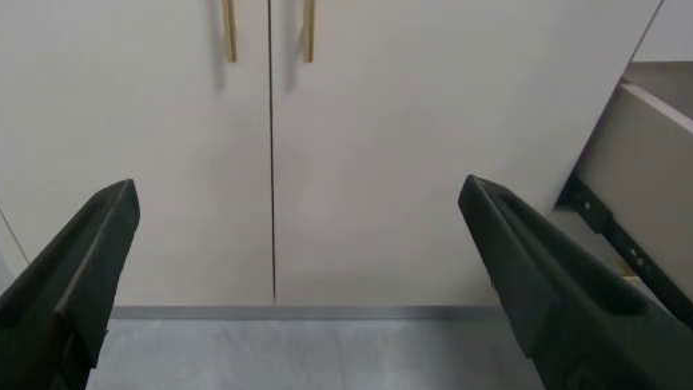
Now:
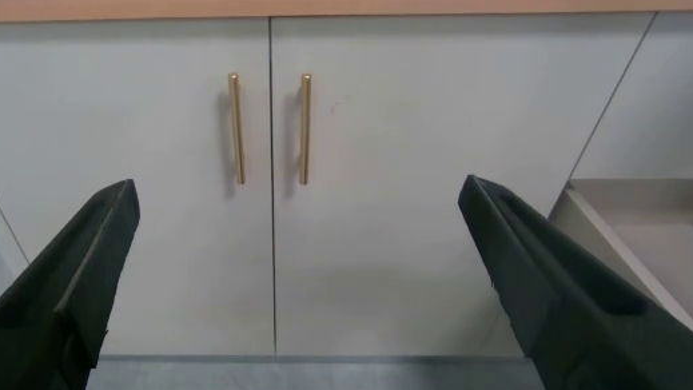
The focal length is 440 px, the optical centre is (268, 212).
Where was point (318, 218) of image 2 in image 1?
[325, 120]
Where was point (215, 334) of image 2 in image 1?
[206, 279]
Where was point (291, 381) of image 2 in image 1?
[293, 339]
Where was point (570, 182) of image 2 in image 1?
[625, 75]
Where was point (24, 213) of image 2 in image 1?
out of view
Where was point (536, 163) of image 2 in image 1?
[588, 41]
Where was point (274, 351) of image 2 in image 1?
[273, 302]
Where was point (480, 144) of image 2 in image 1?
[522, 13]
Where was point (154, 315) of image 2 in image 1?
[136, 254]
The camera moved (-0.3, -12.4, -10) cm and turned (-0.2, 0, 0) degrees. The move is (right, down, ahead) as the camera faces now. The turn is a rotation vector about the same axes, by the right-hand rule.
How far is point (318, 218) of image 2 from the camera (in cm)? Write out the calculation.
Same point in image 1: (325, 120)
Lens distortion: small
With the camera's turn undone = (325, 120) rotated by (0.2, 0, 0) degrees = (325, 118)
Disparity in y = 118 - 218 = -100 px
Pixels from centre = 118 - 212 = -94 px
Depth = (focal length * move down - pixels from centre * move ahead) / disparity = (440 * (-12.4) - (-94) * (-10)) / (-100) = (-5456 - 940) / (-100) = -6396 / (-100) = 64.0 cm
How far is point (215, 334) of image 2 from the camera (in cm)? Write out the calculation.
Same point in image 1: (206, 279)
Lens distortion: small
With the camera's turn undone = (206, 279) rotated by (0.2, 0, 0) degrees = (206, 277)
Disparity in y = 277 - 334 = -57 px
Pixels from centre = 277 - 212 = 65 px
Depth = (focal length * move down - pixels from centre * move ahead) / disparity = (440 * (-12.4) - 65 * (-10)) / (-57) = (-5456 - (-650)) / (-57) = -4806 / (-57) = 84.3 cm
